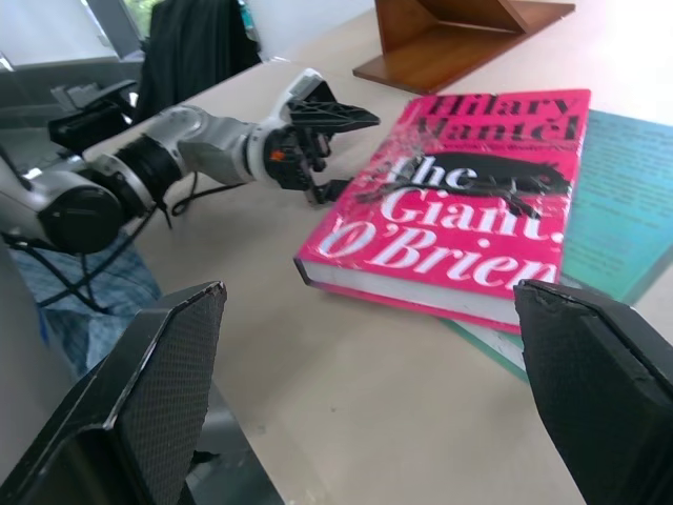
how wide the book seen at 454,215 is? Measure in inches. 5.6 in
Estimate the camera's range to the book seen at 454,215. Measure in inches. 10.0 in
